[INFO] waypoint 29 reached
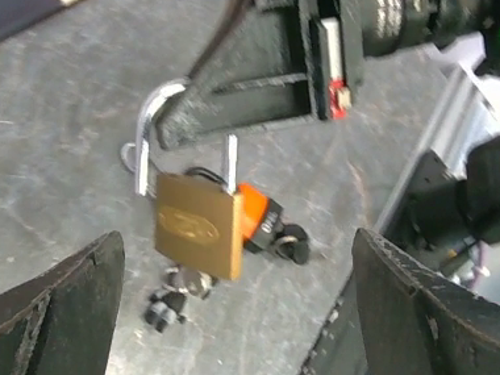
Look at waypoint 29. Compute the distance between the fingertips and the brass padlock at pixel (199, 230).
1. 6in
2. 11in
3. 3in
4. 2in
1.
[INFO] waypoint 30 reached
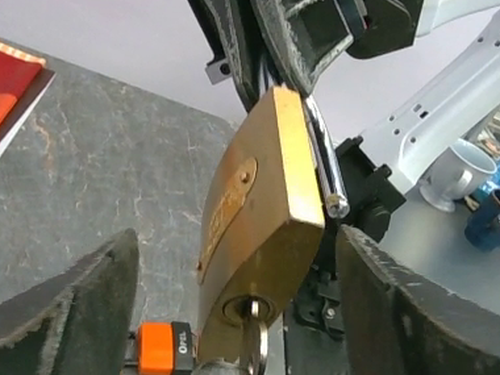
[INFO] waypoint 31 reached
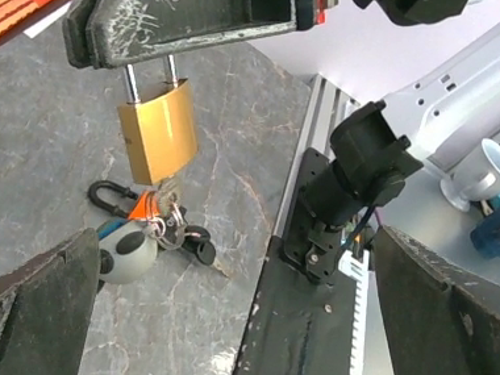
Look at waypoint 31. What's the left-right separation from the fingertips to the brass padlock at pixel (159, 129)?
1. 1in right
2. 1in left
2.
